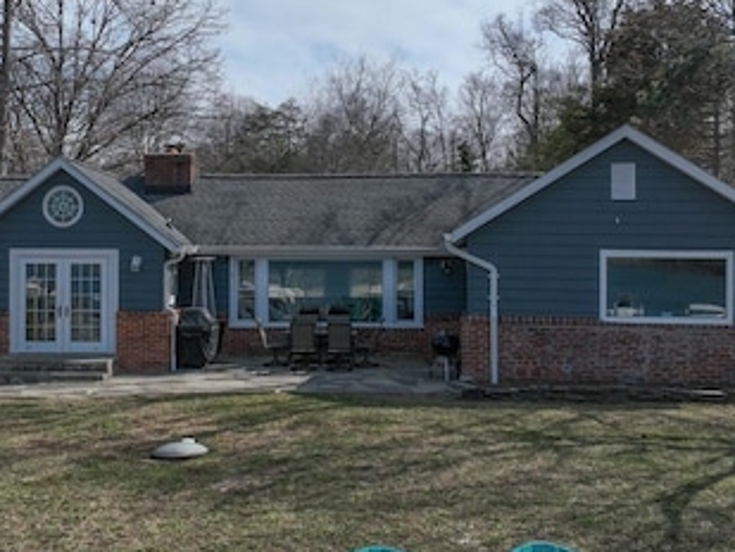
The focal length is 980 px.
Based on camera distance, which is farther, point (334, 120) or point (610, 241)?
point (334, 120)

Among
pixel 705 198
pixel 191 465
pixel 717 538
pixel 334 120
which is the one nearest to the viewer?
pixel 717 538

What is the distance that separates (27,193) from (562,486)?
12.1 metres

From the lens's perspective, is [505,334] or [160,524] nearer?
[160,524]

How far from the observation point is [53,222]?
59.4ft

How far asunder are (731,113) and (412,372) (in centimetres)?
2376

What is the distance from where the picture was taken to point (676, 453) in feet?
39.2

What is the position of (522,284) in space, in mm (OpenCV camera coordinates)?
(2631, 135, 17169)

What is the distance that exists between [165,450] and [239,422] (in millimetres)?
2080

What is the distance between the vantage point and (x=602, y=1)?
4037 centimetres

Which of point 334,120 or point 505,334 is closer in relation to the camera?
point 505,334

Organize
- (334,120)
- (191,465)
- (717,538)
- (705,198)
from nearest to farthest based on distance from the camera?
(717,538) → (191,465) → (705,198) → (334,120)

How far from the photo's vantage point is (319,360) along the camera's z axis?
1881cm

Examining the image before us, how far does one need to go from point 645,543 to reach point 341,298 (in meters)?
12.6

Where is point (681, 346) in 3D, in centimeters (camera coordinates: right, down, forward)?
(520, 116, 1695)

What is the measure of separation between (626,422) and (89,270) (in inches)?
397

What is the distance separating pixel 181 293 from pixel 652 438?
35.0 feet

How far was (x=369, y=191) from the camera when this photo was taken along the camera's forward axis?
22.4m

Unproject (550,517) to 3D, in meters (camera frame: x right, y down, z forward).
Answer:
(1.65, 2.19, 9.15)

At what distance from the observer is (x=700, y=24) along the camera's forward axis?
19635mm

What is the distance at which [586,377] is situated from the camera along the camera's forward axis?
17047 mm

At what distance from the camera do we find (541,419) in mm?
13941

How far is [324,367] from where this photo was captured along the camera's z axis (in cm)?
1862
